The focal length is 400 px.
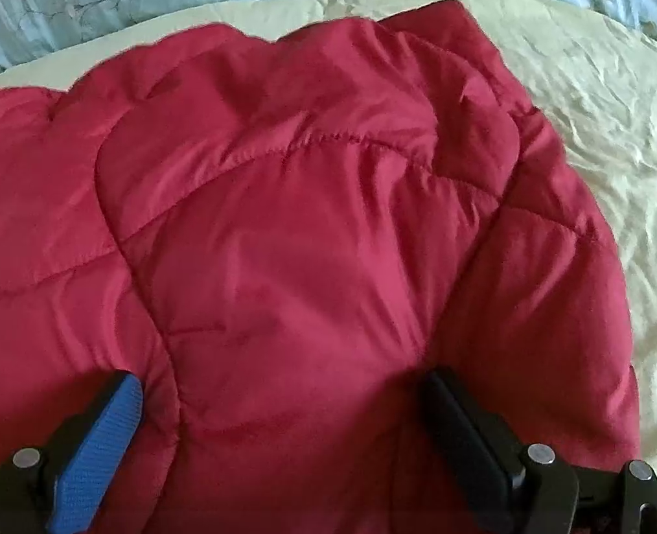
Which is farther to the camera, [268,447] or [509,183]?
[509,183]

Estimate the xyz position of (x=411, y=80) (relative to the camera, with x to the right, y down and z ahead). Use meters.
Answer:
(0.041, -0.086, 0.171)

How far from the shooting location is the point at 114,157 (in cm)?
15.0

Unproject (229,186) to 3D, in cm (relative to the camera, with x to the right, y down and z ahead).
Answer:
(-3.3, -2.7, 13.1)

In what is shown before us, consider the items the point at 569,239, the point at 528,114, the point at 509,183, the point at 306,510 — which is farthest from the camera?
the point at 528,114

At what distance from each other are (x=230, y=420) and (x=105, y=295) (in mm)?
56

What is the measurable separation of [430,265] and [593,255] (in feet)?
0.179

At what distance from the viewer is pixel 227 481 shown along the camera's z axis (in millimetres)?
91

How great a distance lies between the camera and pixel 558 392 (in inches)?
3.61

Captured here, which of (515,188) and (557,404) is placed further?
(515,188)

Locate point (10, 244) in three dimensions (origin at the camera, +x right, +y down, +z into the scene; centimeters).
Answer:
(-12.1, -0.9, 11.9)

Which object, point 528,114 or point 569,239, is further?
point 528,114

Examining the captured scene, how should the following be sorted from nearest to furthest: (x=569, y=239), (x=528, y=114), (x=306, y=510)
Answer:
(x=306, y=510), (x=569, y=239), (x=528, y=114)

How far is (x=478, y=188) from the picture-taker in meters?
0.135

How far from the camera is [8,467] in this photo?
54mm

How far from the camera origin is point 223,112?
153 mm

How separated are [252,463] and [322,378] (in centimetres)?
2.9

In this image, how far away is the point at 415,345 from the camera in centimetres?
11.4

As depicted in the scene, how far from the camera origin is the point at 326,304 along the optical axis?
0.111 meters

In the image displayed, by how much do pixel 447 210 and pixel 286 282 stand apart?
0.194 feet

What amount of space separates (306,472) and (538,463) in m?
0.056

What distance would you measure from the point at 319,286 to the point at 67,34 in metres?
0.667

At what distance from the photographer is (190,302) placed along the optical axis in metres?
0.110
